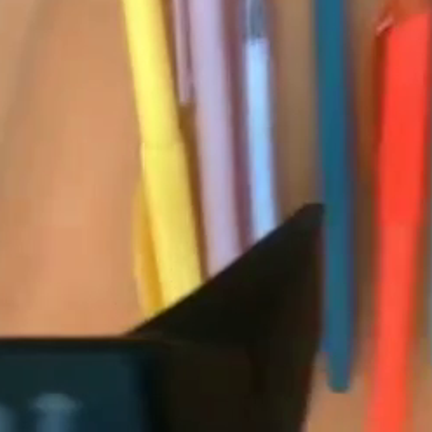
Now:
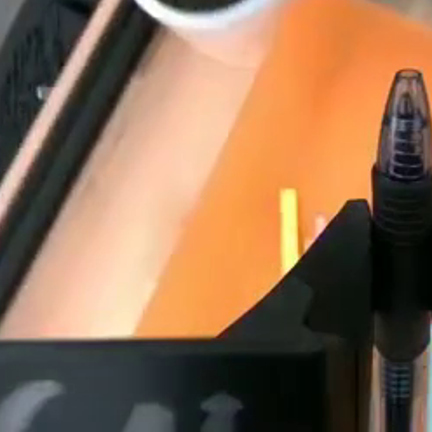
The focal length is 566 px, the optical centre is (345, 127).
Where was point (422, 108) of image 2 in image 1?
moved
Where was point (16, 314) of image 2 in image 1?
out of view
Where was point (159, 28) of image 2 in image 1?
out of view
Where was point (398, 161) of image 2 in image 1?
moved
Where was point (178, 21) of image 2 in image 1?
out of view
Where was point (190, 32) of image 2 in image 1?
out of view
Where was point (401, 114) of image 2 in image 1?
moved
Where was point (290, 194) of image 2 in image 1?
out of view
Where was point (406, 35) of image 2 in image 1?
out of view
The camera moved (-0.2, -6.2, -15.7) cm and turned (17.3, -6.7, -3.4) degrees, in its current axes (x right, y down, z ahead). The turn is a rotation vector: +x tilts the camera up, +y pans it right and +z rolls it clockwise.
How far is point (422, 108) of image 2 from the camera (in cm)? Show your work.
Same point in image 1: it moved, so can't triangulate
Depth by eye ≈ 8.6 cm
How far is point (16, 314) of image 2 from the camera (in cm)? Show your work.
Same point in image 1: out of view, so can't triangulate
Depth by eye ≈ 33.2 cm
